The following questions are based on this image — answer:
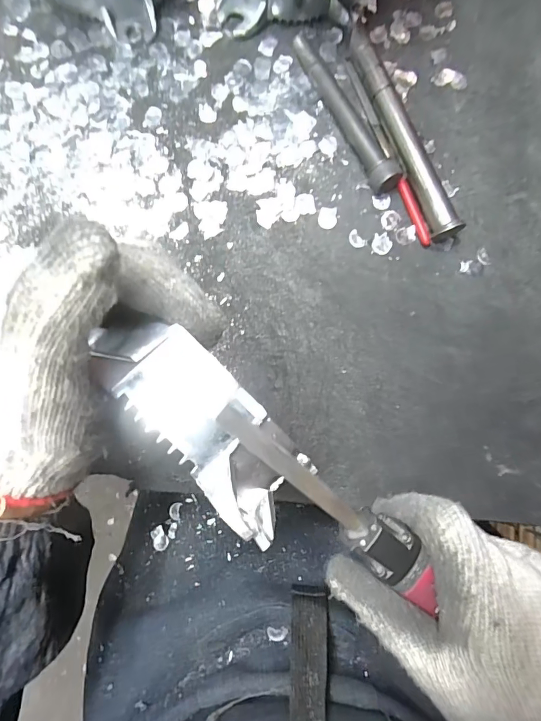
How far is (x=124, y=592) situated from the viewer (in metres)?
0.360

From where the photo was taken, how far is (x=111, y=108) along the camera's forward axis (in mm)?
345

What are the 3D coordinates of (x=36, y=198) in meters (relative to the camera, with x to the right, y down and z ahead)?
(-0.184, -0.128, 0.331)

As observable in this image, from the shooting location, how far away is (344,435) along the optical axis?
1.011 ft

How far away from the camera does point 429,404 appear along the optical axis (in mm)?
316

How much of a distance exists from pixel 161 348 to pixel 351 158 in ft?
0.844

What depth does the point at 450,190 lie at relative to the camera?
34.4 cm

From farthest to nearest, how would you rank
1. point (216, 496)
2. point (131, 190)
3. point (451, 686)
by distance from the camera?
point (131, 190), point (451, 686), point (216, 496)

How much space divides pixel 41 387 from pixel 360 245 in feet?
0.853

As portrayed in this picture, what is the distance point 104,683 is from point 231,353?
27.4cm

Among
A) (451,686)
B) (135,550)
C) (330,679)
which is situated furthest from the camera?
(135,550)

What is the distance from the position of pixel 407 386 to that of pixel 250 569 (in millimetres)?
187

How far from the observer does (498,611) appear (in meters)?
0.185

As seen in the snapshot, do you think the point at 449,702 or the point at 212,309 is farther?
the point at 212,309

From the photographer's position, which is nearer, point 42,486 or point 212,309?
point 42,486

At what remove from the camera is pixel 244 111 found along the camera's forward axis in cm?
34.8

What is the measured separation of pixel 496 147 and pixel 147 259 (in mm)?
326

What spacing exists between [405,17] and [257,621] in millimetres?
512

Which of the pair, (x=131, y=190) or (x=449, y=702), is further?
(x=131, y=190)

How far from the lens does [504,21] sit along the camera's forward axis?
1.228 ft

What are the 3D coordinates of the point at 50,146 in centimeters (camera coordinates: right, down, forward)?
(-17.6, -17.1, 33.7)

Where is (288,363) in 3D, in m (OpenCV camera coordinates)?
(0.013, 0.002, 0.317)

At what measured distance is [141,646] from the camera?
0.318 metres
